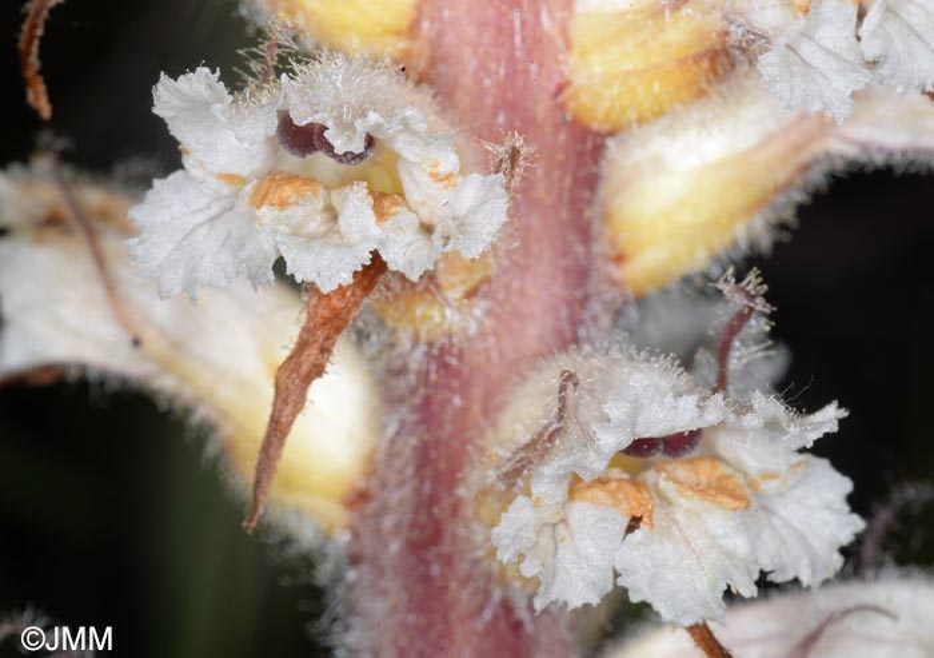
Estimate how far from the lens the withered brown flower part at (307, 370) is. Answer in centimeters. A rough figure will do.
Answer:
10
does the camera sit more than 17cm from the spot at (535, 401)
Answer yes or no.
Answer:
No
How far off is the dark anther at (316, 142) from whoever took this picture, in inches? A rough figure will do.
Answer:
4
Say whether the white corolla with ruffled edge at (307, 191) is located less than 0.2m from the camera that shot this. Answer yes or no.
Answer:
Yes
